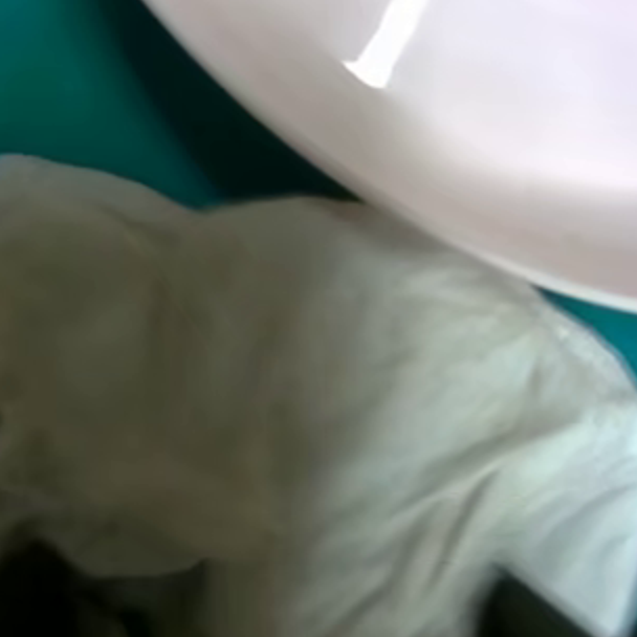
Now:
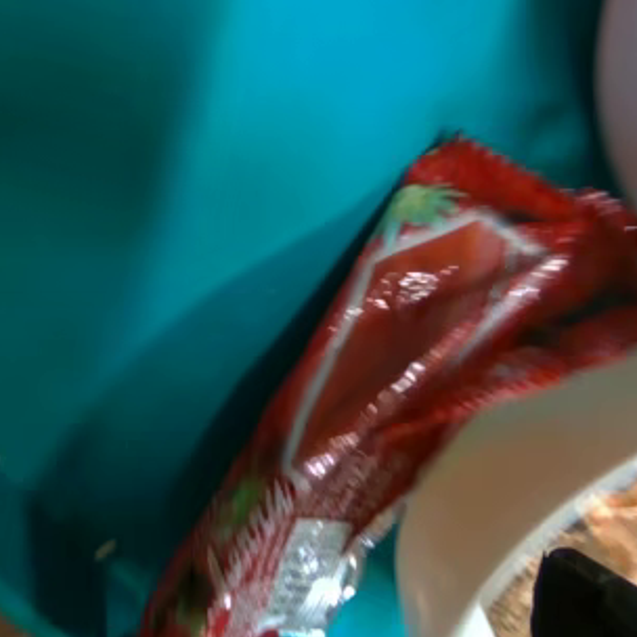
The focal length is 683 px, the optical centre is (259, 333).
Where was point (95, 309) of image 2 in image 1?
out of view
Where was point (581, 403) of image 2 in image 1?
out of view
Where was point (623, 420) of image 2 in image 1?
out of view
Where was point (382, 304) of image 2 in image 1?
out of view
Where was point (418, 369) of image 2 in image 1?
out of view
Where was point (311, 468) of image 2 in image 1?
out of view
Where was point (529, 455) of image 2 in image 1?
out of view
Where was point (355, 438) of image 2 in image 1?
out of view
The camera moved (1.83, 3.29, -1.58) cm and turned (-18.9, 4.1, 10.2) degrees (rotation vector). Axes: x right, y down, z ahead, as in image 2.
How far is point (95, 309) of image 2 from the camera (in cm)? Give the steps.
Match in image 1: out of view, so can't triangulate
Estimated depth ≈ 13.1 cm
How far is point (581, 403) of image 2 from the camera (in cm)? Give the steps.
Match in image 1: out of view, so can't triangulate
Estimated depth ≈ 12.9 cm
